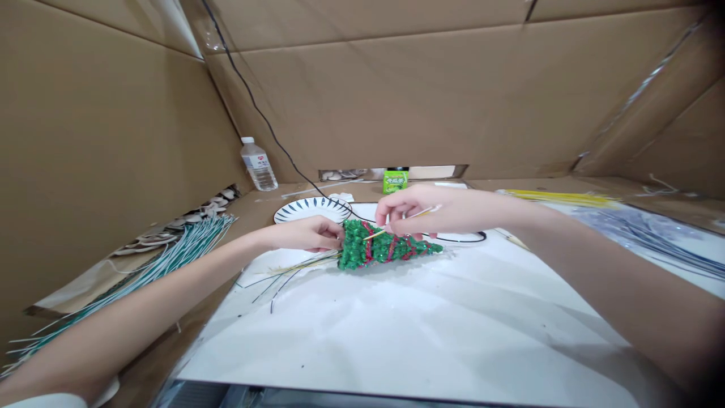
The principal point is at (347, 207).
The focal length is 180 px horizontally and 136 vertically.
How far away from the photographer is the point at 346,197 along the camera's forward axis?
48.2 cm

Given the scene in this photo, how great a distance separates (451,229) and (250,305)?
279 millimetres

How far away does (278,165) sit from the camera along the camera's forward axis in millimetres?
615

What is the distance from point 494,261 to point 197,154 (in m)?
0.661

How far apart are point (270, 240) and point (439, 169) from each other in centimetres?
62.6

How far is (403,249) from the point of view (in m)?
0.264

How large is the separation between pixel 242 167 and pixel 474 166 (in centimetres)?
74.9

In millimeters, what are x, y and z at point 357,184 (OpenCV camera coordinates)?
(36, -107, 618)

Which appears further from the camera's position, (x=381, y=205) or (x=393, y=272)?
(x=393, y=272)

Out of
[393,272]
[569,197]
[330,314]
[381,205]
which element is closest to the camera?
[381,205]

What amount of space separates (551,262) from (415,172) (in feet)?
1.759

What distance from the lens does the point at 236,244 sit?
19.3 centimetres

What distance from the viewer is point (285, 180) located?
0.654 metres

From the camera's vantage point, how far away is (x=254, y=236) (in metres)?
0.198

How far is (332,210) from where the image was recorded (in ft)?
1.547

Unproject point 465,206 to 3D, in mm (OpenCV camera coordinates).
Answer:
(95, -2, 143)

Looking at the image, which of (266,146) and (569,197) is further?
(266,146)

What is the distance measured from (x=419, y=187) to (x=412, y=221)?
44 mm

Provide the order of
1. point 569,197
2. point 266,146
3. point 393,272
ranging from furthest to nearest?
point 266,146 > point 569,197 > point 393,272

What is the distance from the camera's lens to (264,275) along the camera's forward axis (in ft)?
0.884

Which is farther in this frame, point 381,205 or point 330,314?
point 330,314

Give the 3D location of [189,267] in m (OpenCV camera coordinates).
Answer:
(-0.160, 0.081, 0.182)

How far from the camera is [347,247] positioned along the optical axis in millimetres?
235
